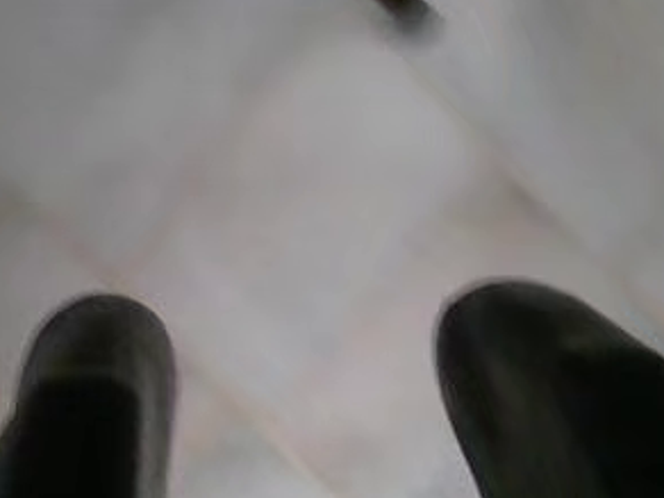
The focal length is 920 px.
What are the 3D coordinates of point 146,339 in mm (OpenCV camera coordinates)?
(-19, 9, 93)

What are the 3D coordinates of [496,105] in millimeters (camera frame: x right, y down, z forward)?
(118, -105, 710)

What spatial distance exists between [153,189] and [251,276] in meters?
0.093

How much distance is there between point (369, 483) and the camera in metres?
0.649

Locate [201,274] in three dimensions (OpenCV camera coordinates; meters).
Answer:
(-0.093, 0.017, 0.646)

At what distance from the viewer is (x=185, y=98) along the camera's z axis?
0.661m

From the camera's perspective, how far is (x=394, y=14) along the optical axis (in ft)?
2.220

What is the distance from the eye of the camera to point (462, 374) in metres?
0.097

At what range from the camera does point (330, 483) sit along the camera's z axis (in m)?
0.644

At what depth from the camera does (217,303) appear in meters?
0.645

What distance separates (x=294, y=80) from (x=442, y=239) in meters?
0.157

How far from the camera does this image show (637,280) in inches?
28.03

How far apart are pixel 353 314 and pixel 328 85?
16.8 cm

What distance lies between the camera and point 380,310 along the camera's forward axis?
66.6cm

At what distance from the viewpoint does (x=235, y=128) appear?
0.664 meters

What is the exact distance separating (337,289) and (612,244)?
0.684ft

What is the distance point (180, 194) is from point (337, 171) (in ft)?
0.374
